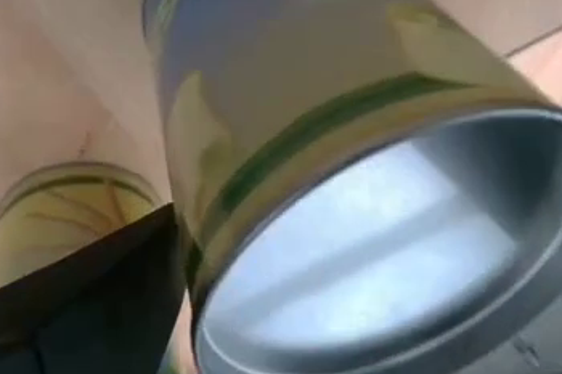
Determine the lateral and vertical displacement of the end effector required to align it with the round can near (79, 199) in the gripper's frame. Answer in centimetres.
left: 10.5 and down: 3.6
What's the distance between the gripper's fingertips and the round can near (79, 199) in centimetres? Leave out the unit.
13.4
